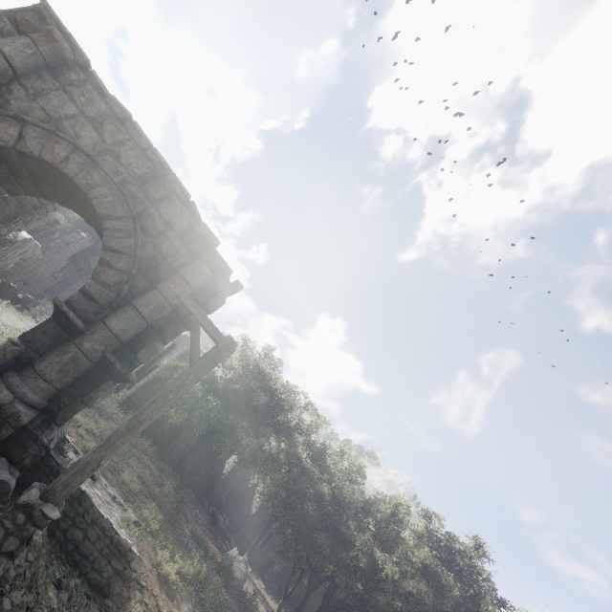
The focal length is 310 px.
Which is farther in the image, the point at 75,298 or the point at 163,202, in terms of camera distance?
the point at 163,202

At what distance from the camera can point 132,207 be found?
7.10m

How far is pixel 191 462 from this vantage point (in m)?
16.2

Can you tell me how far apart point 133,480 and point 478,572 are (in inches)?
1068

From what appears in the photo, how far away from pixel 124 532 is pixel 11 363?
447 centimetres

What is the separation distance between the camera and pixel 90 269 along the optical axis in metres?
40.7

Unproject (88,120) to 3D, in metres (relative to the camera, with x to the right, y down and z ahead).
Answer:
(-4.93, -4.19, 6.93)

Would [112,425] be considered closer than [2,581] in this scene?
No

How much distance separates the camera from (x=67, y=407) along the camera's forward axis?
6.23m

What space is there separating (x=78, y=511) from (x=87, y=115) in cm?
855

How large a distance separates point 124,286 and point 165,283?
0.84 meters

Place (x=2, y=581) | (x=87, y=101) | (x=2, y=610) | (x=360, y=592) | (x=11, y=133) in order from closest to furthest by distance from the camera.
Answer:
(x=2, y=610) → (x=2, y=581) → (x=11, y=133) → (x=87, y=101) → (x=360, y=592)

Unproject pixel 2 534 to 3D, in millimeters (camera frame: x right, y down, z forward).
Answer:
(-4050, 3042, 4082)

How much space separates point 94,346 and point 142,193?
3720mm

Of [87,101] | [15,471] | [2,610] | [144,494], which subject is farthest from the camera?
[144,494]

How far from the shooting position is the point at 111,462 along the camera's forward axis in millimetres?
10656

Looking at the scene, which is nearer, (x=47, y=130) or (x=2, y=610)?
(x=2, y=610)

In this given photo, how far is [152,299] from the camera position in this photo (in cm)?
695

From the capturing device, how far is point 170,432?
2252 cm

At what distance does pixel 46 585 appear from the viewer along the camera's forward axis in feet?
17.5

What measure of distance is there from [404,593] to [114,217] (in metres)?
17.0

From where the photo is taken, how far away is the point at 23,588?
491 centimetres

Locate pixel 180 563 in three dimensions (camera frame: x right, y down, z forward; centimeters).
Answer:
(-402, 824, 979)
